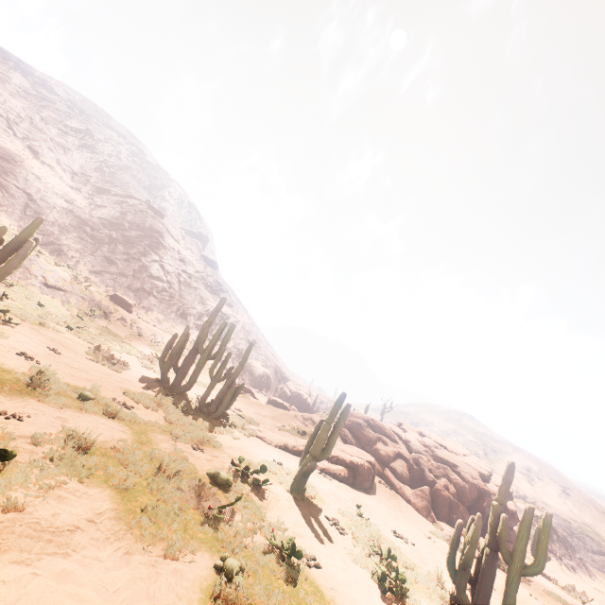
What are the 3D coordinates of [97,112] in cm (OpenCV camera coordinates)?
(-5146, -4790, 7606)

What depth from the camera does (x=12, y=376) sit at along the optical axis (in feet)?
23.2

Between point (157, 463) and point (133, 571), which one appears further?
point (157, 463)

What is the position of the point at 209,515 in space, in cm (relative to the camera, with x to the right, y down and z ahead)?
(-183, 419, 595)

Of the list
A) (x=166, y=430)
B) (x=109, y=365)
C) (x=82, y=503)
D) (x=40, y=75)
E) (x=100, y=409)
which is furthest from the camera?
(x=40, y=75)

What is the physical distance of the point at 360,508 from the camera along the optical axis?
12000 millimetres

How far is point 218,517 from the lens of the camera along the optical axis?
5.68 meters

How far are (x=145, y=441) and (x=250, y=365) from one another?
39.9 m

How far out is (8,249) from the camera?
1308 cm

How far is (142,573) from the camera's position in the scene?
3818mm

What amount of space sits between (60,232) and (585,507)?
97.1 meters

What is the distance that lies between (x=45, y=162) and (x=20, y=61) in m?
35.1

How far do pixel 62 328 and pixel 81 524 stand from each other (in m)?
15.9

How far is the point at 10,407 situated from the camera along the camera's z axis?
6.10 m

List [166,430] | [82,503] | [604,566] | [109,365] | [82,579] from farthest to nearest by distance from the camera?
[604,566] > [109,365] > [166,430] > [82,503] > [82,579]

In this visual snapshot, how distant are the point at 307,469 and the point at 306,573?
3.78 m

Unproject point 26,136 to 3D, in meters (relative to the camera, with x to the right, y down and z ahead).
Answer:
(-45.52, -27.40, 49.97)

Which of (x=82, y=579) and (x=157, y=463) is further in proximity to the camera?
(x=157, y=463)

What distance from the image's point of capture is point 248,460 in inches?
401

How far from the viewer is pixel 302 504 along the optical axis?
30.1ft

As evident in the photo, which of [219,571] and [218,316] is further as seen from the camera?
[218,316]

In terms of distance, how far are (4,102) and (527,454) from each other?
409ft

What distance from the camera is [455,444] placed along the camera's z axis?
80.1 feet
